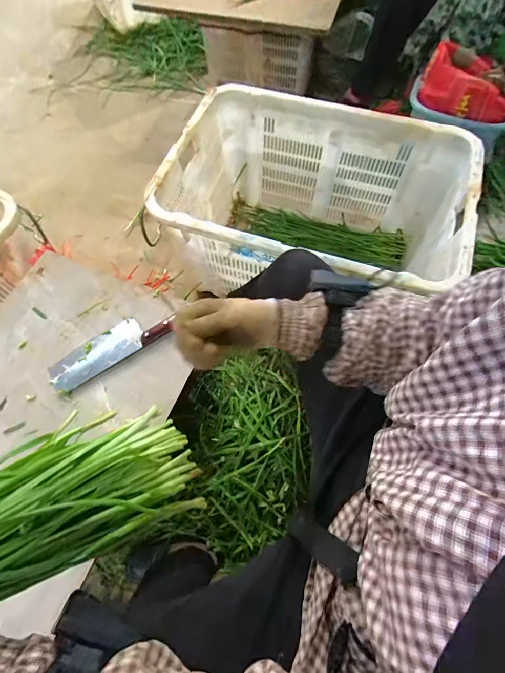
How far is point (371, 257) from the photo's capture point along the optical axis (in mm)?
1051

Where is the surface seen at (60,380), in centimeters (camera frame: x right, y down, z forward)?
(-34.6, 8.0, 62.9)

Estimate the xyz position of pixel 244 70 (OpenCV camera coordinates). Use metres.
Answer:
(-0.032, -1.002, 1.315)

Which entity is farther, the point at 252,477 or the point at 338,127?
the point at 338,127

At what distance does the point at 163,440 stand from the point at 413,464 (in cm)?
22.4

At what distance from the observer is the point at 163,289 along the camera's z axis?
3.450 ft

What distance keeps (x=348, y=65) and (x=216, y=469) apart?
1507 millimetres

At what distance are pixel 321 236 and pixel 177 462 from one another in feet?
2.995

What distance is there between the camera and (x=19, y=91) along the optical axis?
1390 mm

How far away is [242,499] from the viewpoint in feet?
2.245

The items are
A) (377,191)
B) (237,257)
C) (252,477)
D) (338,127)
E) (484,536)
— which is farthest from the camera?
(377,191)

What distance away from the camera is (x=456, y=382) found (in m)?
0.265

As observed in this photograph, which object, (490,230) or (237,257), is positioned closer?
(237,257)

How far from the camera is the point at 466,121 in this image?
1.034m

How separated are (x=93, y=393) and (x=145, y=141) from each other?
107.6 cm

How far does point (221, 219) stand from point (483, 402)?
3.289 feet

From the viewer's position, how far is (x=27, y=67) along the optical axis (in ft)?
4.650

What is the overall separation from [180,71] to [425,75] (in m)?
0.979

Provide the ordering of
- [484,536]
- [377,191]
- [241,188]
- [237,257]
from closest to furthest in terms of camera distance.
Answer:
1. [484,536]
2. [237,257]
3. [377,191]
4. [241,188]

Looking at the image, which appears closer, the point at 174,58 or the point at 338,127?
the point at 338,127

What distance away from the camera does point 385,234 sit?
1.082 meters

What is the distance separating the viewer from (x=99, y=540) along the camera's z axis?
285 millimetres

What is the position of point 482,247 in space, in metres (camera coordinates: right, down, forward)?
(0.708, -0.274, 1.074)
